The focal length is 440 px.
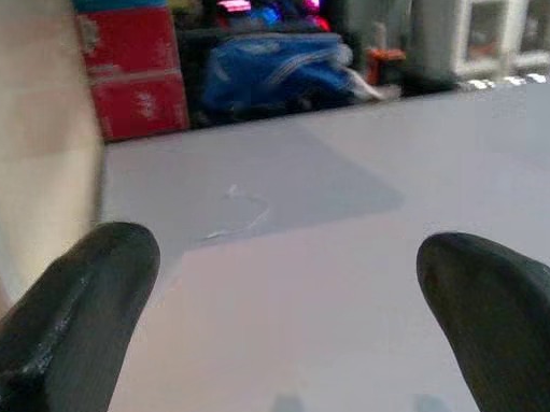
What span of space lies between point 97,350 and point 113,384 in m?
0.014

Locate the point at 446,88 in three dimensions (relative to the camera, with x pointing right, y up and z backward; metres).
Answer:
(0.358, 0.246, -0.932)

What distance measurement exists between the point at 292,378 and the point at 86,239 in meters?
0.207

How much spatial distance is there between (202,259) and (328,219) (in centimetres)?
13.1

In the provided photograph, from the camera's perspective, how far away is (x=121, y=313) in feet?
0.270

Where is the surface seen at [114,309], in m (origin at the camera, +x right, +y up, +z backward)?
(-0.029, -0.019, -0.079)

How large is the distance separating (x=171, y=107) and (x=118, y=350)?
28.99 inches

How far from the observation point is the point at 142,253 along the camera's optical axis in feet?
0.308

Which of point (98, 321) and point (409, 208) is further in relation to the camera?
point (409, 208)

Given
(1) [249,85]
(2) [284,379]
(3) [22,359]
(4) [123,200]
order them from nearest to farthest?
(3) [22,359], (2) [284,379], (4) [123,200], (1) [249,85]

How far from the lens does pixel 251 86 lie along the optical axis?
33.81 inches

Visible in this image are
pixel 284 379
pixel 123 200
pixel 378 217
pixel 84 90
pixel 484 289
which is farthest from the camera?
pixel 84 90

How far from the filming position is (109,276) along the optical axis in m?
0.076

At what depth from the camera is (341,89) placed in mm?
898

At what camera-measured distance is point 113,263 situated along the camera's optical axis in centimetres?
7.9

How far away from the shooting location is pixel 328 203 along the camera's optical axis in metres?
0.466

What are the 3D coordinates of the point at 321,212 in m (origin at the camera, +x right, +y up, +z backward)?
(0.047, -0.007, -0.449)

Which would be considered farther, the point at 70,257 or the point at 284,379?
the point at 284,379

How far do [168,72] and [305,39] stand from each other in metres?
0.300

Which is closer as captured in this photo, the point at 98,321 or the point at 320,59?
the point at 98,321

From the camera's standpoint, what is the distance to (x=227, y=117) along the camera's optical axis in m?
0.888

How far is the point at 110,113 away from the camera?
73.6 cm

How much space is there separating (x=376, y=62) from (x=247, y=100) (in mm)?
294
